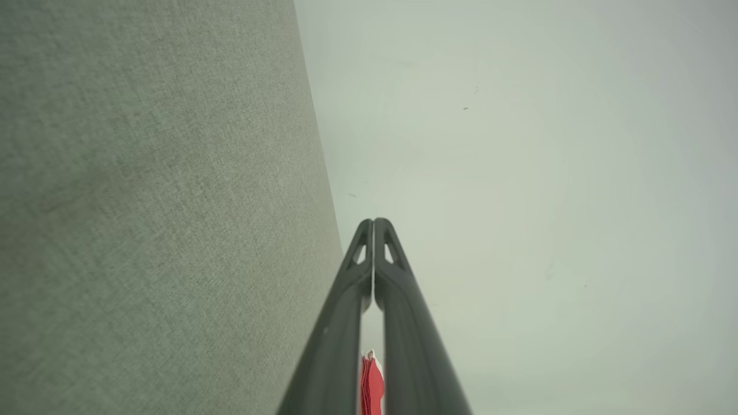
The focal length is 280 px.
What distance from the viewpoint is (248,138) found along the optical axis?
23.3 centimetres

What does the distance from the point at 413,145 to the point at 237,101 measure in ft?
1.363

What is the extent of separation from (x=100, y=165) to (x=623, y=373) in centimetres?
117.6

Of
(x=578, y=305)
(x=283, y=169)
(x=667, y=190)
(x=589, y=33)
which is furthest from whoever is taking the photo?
(x=578, y=305)

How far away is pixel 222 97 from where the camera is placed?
0.652ft

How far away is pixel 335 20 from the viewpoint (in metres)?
0.481

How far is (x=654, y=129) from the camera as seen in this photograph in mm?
495

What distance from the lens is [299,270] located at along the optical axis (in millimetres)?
340

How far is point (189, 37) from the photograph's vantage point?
16.6cm

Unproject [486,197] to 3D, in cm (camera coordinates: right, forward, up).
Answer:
(25.5, 61.1, 4.9)

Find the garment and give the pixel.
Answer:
[371, 383]

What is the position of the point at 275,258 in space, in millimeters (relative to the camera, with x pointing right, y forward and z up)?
(-93, 273, -38)

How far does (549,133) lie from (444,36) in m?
0.274

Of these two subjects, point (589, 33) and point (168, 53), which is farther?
point (589, 33)

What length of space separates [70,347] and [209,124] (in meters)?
0.140

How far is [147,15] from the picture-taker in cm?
13.7

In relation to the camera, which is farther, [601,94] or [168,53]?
[601,94]

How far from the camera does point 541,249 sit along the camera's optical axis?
0.638 meters
